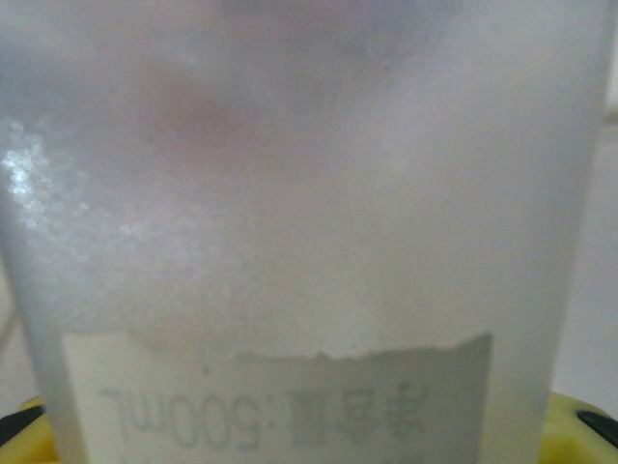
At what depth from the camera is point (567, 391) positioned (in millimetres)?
311

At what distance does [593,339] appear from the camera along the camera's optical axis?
0.319 metres

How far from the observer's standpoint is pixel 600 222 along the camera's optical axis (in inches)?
14.20

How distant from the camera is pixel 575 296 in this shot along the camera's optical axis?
34.1cm

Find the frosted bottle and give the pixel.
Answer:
(300, 222)

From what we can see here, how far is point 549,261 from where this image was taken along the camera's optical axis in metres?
0.358

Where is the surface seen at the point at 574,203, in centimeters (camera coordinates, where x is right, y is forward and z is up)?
(26.8, 37.8, 2.9)

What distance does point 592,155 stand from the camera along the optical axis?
39.6 cm

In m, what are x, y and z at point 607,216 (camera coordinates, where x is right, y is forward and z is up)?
(0.289, 0.361, 0.015)

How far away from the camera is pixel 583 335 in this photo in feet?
1.062

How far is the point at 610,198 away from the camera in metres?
0.368
